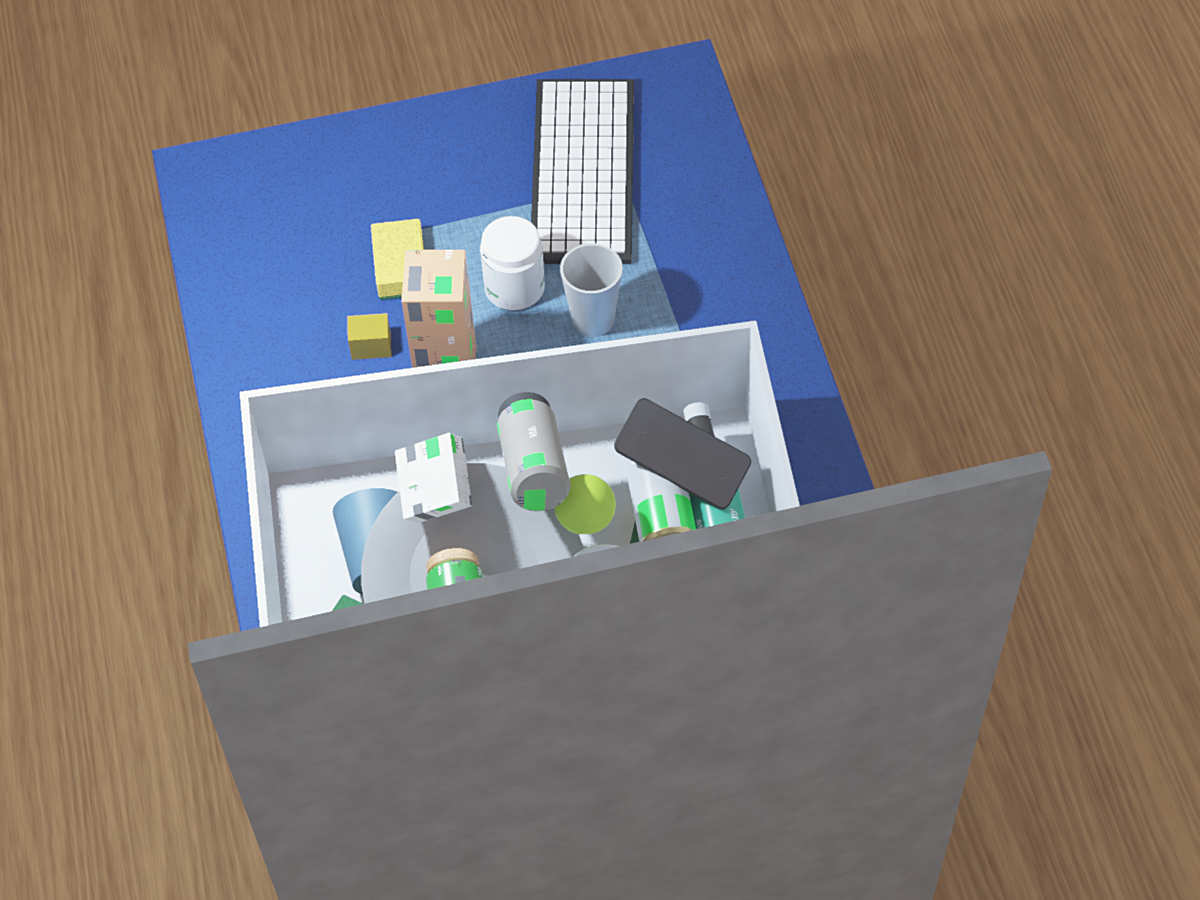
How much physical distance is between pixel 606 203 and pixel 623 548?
3.286ft

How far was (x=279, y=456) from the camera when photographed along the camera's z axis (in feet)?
9.026

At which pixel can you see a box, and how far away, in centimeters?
[433,478], 258.4 centimeters

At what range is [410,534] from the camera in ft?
8.627

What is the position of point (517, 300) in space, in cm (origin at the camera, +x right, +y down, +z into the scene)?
(-10.3, -18.6, 287.9)

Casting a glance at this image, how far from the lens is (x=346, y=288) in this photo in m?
2.928

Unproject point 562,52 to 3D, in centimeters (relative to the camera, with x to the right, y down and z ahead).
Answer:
(-6.7, -70.8, 411.4)

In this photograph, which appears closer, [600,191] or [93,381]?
[600,191]

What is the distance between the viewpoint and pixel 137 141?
402.3cm

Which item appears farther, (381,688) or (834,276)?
(834,276)

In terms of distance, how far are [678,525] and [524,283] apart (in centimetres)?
41.9

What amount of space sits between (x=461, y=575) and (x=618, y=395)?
33.3 centimetres

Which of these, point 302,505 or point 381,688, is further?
point 302,505

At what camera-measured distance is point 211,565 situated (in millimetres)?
3567

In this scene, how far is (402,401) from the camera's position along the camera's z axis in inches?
106.04

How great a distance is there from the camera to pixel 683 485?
2.638 meters

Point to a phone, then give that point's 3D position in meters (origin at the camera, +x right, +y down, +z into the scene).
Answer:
(682, 453), at (0.095, 0.004, 2.646)

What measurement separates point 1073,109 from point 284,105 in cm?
138.0

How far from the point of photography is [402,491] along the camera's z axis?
2.601 m
